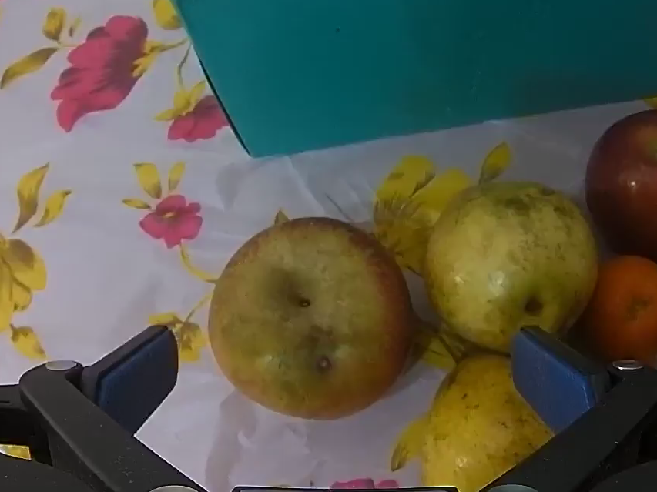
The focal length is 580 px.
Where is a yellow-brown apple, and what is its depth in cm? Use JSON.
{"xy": [310, 315], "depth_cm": 17.6}
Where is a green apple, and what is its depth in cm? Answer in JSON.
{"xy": [511, 262], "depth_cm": 17.3}
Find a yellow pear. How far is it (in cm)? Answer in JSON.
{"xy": [482, 428], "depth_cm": 15.6}
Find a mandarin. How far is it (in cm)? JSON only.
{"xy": [635, 304], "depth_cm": 18.1}
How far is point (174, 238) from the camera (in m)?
0.257
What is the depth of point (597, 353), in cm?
19.3
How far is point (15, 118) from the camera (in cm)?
31.2
